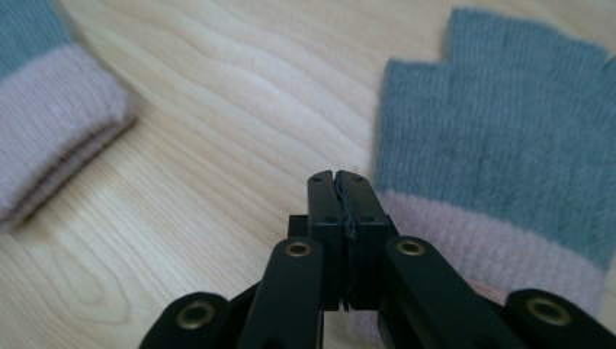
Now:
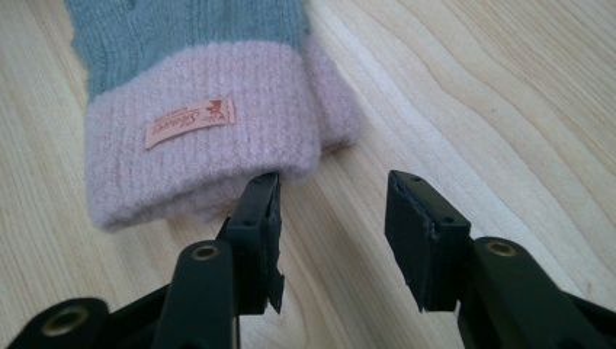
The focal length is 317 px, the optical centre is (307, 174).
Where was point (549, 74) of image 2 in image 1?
[290, 19]
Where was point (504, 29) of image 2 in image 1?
out of view
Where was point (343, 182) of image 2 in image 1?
[134, 158]
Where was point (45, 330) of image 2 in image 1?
on the gripper
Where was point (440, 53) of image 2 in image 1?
[199, 28]
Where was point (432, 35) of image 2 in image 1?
[189, 17]
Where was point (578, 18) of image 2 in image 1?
out of view
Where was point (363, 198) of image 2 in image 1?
[155, 165]
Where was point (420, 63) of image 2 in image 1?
[183, 41]
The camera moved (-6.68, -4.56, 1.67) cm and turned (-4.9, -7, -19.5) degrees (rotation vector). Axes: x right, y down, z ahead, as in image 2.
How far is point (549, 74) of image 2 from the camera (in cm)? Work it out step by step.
In image 1: (290, 19)
Lens distortion: small
Without the rotation = (290, 19) rotated by (4.9, 7, 19.5) degrees = (389, -7)
Shift in x = 389 - 549 = -160 px
Pixels from centre = 389 - 307 = 82 px
Depth = (focal length · move right - pixels from centre · move ahead) / shift = (317 · (-6.68) - 82 · 1.67) / (-160) = (-2117.56 - 136.94) / (-160) = -2254.5 / (-160) = 14.1 cm
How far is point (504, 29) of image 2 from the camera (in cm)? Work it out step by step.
In image 1: out of view, so can't triangulate
Estimated depth ≈ 14.4 cm
